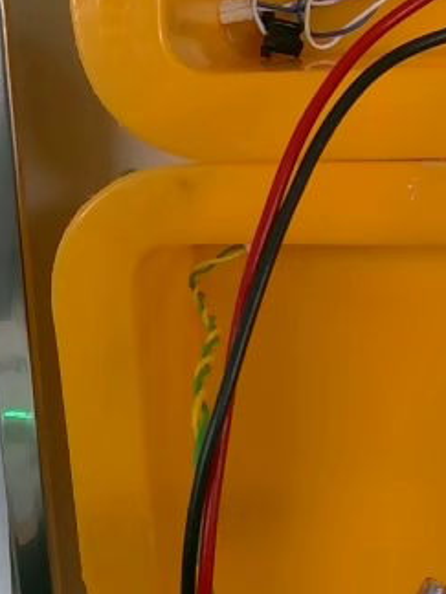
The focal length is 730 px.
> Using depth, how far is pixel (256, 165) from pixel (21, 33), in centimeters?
Looks like 9.9 centimeters.
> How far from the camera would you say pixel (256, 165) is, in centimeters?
13.2 centimeters from the camera.
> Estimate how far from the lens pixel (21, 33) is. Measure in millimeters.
Pixel (21, 33) sits about 195 millimeters away.
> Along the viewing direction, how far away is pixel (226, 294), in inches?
Around 8.2 inches.
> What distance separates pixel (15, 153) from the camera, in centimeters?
It's 17.2 centimeters away.
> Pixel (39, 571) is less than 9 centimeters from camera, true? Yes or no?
no
